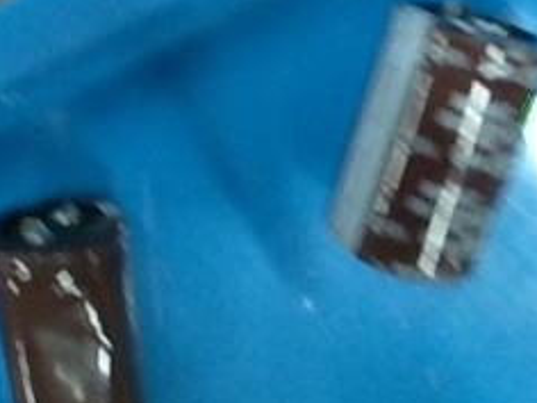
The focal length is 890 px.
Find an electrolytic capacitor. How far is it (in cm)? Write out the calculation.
Location: (67, 354)
Endpoints: (9, 366), (132, 346)
Apparent size = √((132 − 9)² + (366 − 346)²) = 125 px
Real size ≈ 2.5 cm
Distance from the camera = focal length × real size / apparent size = 890 × 2.5 / 125 = 17.8 cm
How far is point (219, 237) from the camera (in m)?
0.191
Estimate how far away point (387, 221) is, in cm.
15.6
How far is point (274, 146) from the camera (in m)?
0.183
